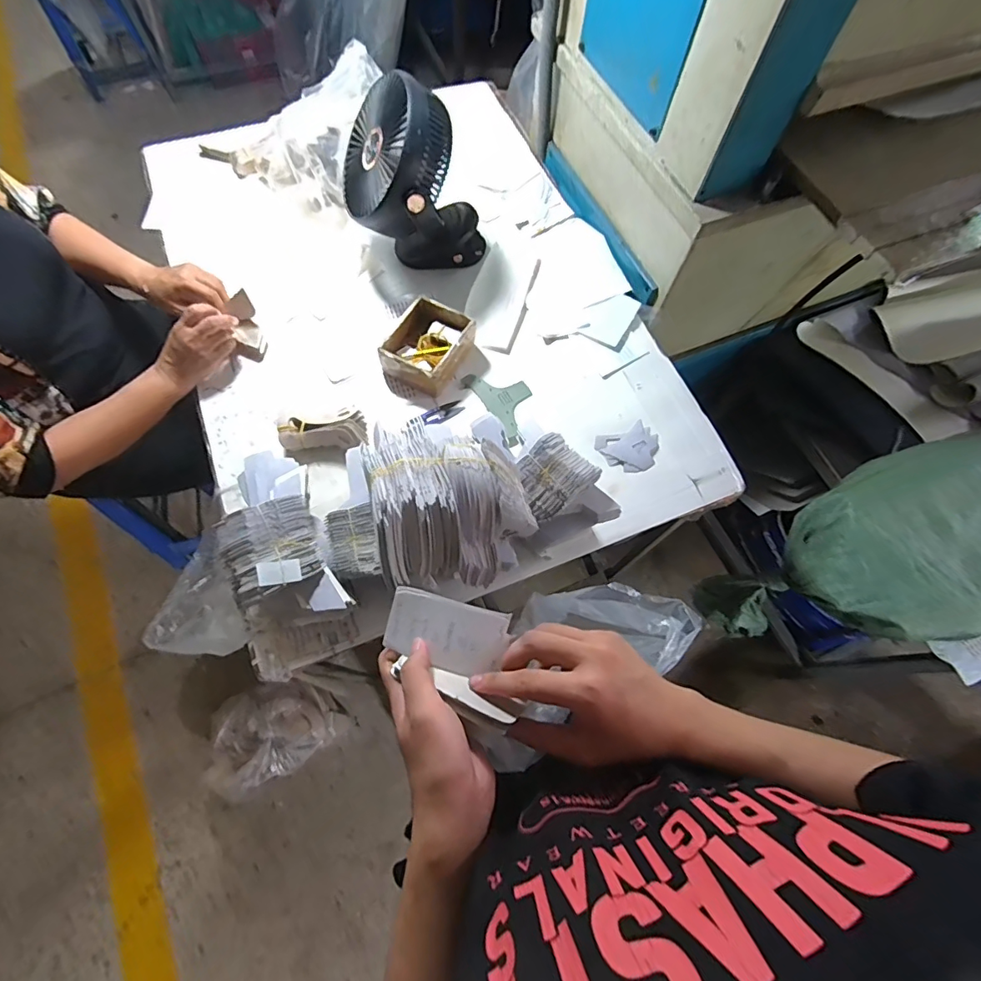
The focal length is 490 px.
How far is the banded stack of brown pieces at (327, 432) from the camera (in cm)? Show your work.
Endpoints: (278, 437), (367, 428)
True span ~ 12.8 cm
Span in the image = sqrt((367 - 278)**2 + (437 - 428)**2) = 89 px
Depth = focal length * true span / span in the image = 490 * 12.8 / 89 = 70.5 cm
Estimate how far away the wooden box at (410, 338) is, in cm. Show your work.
Endpoints: (450, 308), (405, 386)
True span ~ 14.1 cm
Span in the image = sqrt((450 - 405)**2 + (386 - 308)**2) = 90 px
Depth = focal length * true span / span in the image = 490 * 14.1 / 90 = 76.8 cm
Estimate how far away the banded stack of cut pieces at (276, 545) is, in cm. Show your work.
Endpoints: (224, 564), (317, 531)
True span ~ 10.3 cm
Span in the image = sqrt((317 - 224)**2 + (564 - 531)**2) = 99 px
Depth = focal length * true span / span in the image = 490 * 10.3 / 99 = 51.0 cm
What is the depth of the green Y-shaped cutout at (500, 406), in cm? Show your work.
Endpoints: (468, 374), (521, 443)
True span ~ 13.4 cm
Span in the image = sqrt((521 - 468)**2 + (443 - 374)**2) = 87 px
Depth = focal length * true span / span in the image = 490 * 13.4 / 87 = 75.5 cm
